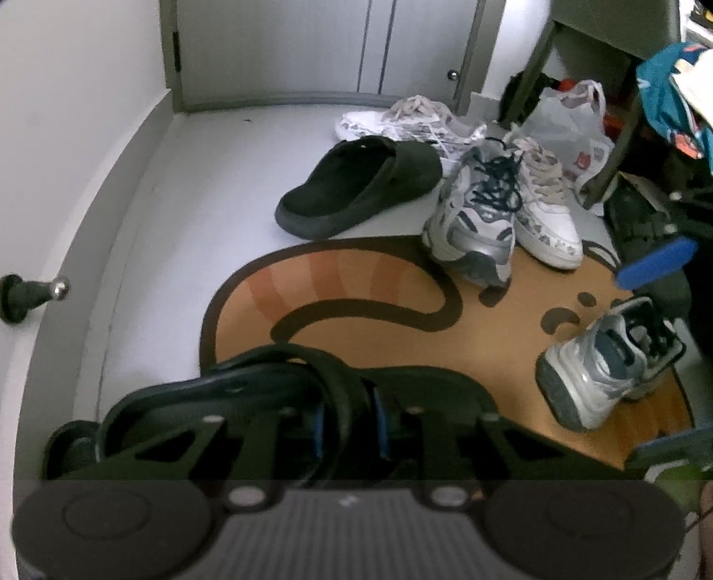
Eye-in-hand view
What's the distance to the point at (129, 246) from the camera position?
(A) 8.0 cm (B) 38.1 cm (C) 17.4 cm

(B) 38.1 cm

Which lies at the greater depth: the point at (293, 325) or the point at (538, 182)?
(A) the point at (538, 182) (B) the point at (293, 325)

(A) the point at (538, 182)

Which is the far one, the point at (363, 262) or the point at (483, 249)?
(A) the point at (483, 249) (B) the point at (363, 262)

(B) the point at (363, 262)

